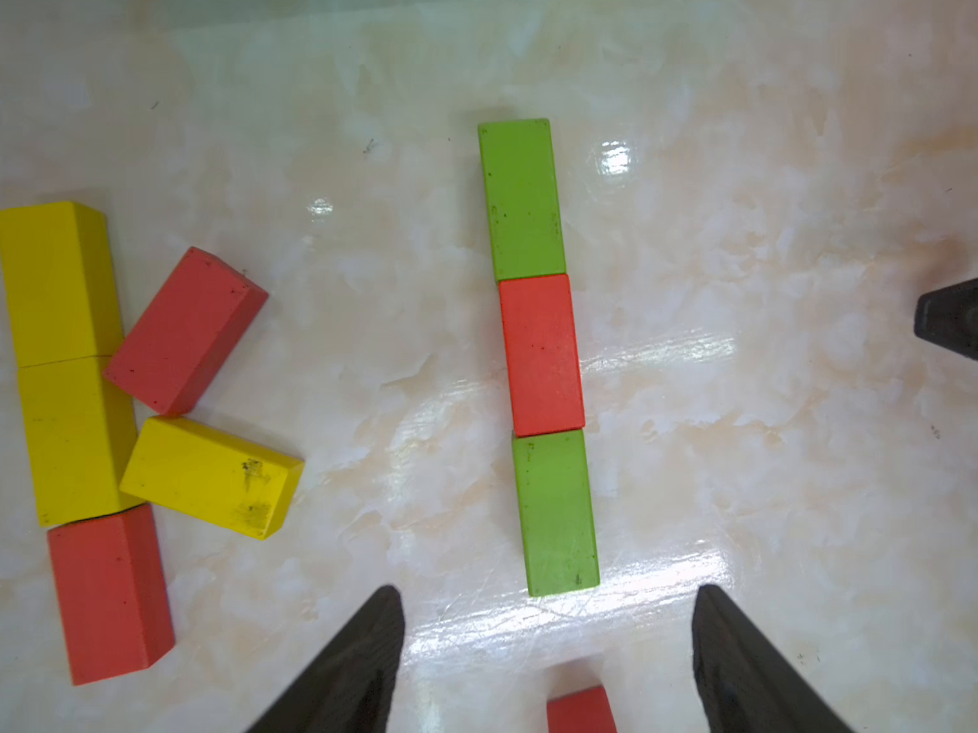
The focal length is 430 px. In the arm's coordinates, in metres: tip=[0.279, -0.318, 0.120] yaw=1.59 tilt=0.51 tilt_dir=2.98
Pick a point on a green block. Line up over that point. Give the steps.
Green block: at (557, 513)
Where the gripper would land: (532, 500)
Gap right in the picture ≈ 0.010 m
Gap up in the picture ≈ -0.005 m
Picture right, in the arm's axes = (cos(yaw), sin(yaw)) = (cos(1.59), sin(1.59)) = (-0.019, 1.000)
Picture up, in the arm's axes = (-sin(yaw), cos(yaw)) = (-1.000, -0.019)
Move = gap right × picture right + gap up × picture up = 0.010 × (-0.019, 1.000) + (-0.005) × (-1.000, -0.019) = (0.005, 0.010) m
Target = tip + move = (0.279, -0.318) + (0.005, 0.010) = (0.284, -0.308) m
Length of the move = √(0.005² + 0.010²) = 0.011 m
Already lined up (within 0.02 m)? 0.011 < 0.02, so yes
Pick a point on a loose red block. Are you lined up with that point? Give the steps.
Loose red block: at (583, 721)
Where the gripper would land: (532, 500)
Gap right in the picture ≈ 0.022 m
Gap up in the picture ≈ -0.091 m
Picture right, in the arm's axes = (cos(yaw), sin(yaw)) = (cos(1.59), sin(1.59)) = (-0.019, 1.000)
Picture up, in the arm's axes = (-sin(yaw), cos(yaw)) = (-1.000, -0.019)
Move = gap right × picture right + gap up × picture up = 0.022 × (-0.019, 1.000) + (-0.091) × (-1.000, -0.019) = (0.091, 0.024) m
Target = tip + move = (0.279, -0.318) + (0.091, 0.024) = (0.370, -0.294) m
Length of the move = √(0.091² + 0.024²) = 0.094 m
Lined up (within 0.02 m)? 0.094 ≥ 0.02, so no
